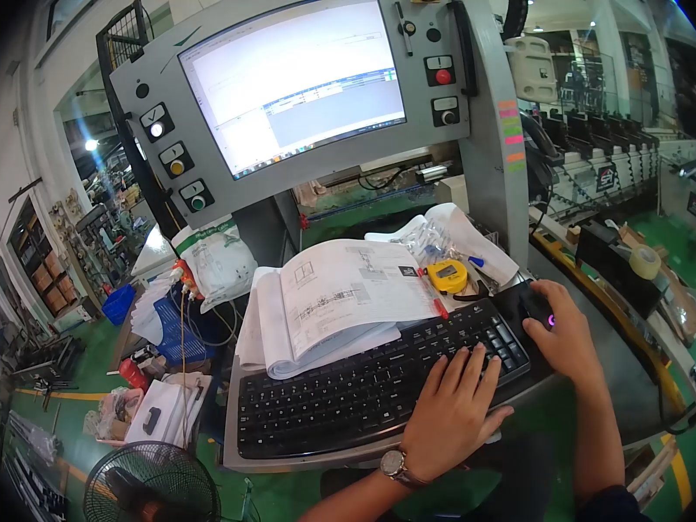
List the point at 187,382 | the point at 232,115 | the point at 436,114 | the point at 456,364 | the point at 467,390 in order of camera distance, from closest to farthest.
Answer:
the point at 467,390 < the point at 456,364 < the point at 436,114 < the point at 232,115 < the point at 187,382

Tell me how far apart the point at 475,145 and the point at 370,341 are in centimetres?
45.3

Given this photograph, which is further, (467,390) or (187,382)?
(187,382)

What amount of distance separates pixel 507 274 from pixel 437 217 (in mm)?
241

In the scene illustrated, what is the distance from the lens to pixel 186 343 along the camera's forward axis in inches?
35.04

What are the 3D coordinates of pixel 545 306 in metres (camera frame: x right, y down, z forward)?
(0.301, 0.070, 0.325)

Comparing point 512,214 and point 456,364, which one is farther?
point 512,214

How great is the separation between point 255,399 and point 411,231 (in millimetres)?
498

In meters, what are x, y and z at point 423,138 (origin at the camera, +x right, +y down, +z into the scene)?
(0.146, -0.239, 0.470)

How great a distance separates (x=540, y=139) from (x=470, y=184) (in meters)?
0.224

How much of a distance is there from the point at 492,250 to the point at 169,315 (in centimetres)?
103.3

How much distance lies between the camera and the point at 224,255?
0.730 m

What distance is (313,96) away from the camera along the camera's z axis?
38.9 cm

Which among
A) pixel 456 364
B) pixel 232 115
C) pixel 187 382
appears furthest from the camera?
pixel 187 382

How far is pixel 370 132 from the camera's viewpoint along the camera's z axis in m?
0.455

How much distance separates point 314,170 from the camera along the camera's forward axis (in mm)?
480

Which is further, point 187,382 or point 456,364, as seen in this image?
point 187,382

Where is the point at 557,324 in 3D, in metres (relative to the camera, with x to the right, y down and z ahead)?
(0.281, 0.085, 0.271)

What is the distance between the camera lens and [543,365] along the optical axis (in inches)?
11.26

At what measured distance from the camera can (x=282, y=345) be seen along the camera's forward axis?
1.212ft

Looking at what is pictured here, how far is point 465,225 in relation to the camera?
0.513 m

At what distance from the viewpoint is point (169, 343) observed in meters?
0.903

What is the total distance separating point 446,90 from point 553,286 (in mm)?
392
